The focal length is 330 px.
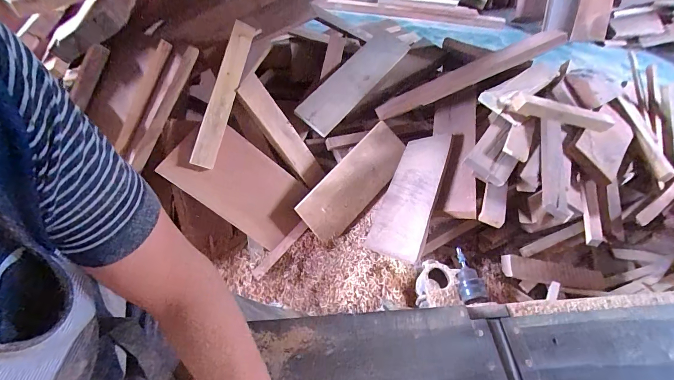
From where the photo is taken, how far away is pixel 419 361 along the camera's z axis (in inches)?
21.65

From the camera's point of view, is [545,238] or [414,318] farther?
[545,238]

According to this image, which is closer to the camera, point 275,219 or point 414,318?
point 414,318

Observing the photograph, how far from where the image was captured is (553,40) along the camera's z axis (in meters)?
1.33

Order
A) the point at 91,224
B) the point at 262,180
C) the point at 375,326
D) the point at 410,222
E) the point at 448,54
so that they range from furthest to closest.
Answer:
the point at 448,54, the point at 262,180, the point at 410,222, the point at 375,326, the point at 91,224

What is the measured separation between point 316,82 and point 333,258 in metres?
0.99

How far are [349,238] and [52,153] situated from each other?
1.14m

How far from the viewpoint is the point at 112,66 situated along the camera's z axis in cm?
123.4

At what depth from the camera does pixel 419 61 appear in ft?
5.06

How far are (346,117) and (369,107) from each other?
11.9cm

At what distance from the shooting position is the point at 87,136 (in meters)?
0.24

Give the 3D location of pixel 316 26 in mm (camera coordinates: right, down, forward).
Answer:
(-102, -829, 1671)

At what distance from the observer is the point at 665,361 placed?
0.58 meters

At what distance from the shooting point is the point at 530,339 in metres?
0.58

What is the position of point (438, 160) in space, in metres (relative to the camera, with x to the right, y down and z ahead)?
(0.385, -0.111, 1.243)

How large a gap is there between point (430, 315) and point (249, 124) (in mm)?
1012

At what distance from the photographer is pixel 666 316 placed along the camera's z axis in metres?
0.63

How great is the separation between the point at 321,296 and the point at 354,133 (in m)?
0.68

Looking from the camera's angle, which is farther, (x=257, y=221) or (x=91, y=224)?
(x=257, y=221)

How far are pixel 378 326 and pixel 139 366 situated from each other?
0.37 m

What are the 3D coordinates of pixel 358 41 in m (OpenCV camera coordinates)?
(0.107, -0.757, 1.678)

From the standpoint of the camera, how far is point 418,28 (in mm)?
2623

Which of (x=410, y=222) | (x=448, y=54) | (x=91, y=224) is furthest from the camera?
(x=448, y=54)
